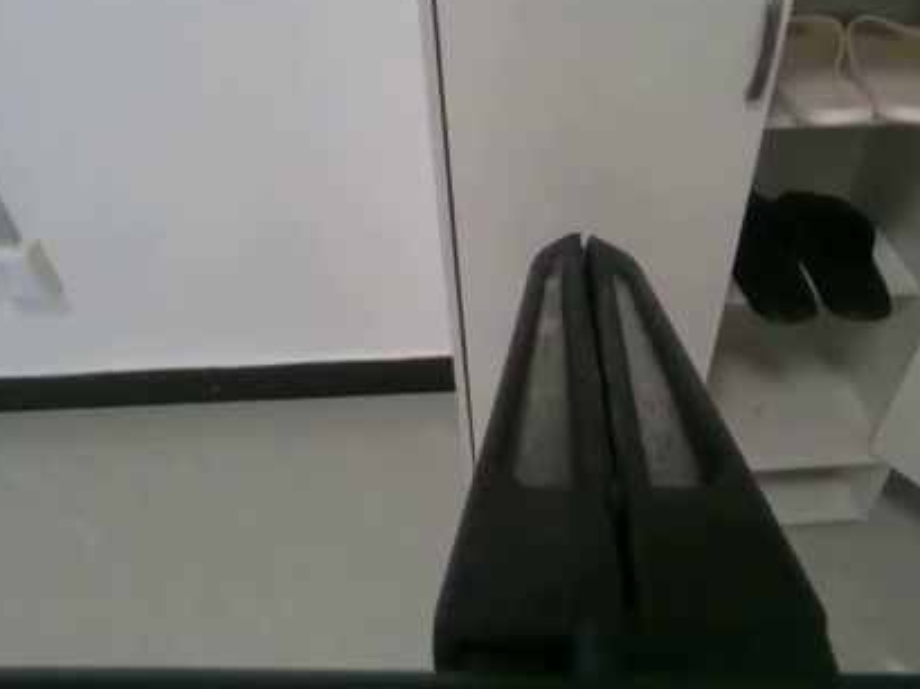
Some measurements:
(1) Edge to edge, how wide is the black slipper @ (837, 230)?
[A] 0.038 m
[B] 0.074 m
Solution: [B]
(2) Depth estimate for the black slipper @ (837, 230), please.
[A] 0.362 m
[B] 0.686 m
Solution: [B]
